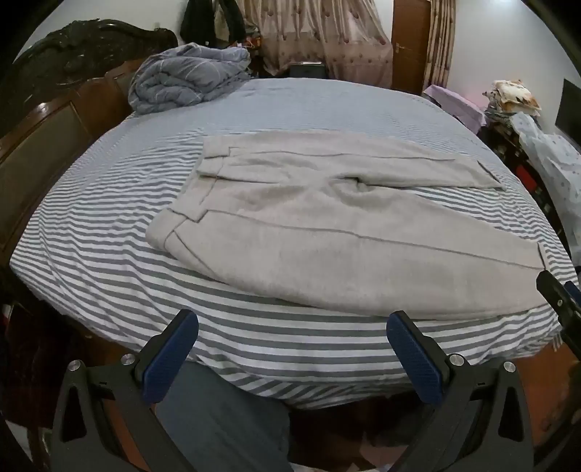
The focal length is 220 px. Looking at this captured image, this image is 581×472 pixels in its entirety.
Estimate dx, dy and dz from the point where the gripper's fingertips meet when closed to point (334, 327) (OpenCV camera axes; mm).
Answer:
(47, 52, 92)

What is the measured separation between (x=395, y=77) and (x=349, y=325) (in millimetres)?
3568

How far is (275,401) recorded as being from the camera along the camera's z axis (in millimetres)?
232

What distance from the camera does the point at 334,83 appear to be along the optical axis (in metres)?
1.01

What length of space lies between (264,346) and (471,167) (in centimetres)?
66.2

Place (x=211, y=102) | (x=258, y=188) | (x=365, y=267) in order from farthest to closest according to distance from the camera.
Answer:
(x=211, y=102) → (x=258, y=188) → (x=365, y=267)

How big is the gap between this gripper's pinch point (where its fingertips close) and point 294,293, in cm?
11.3

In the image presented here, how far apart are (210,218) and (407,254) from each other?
0.28 metres

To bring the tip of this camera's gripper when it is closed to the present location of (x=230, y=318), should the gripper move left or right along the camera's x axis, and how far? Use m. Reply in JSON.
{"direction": "left", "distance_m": 0.065}

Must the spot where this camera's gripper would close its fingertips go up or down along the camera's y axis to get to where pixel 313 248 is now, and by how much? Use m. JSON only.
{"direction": "up", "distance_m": 0.031}

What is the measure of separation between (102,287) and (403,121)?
36.20 inches

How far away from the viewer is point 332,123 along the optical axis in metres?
0.55

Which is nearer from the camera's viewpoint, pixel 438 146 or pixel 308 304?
pixel 308 304

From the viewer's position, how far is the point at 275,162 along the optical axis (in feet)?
1.31

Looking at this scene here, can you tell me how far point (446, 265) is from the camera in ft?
0.85

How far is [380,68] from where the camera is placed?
2219 millimetres

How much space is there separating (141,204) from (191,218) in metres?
0.13

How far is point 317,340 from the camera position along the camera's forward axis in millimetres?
214

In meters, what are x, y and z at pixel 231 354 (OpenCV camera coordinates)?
(-0.062, 0.115, 0.211)

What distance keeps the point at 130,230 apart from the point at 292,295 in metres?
0.28

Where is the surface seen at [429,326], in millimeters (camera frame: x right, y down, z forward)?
(169, 98, 221)

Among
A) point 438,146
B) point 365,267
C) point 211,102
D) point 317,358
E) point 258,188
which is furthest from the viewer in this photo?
point 211,102

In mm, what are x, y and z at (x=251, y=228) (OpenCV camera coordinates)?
(-52, -23, 297)

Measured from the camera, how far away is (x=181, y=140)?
501 mm

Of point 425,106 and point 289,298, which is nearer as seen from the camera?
point 289,298

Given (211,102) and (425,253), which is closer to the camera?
(425,253)

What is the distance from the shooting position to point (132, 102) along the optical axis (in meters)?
0.73
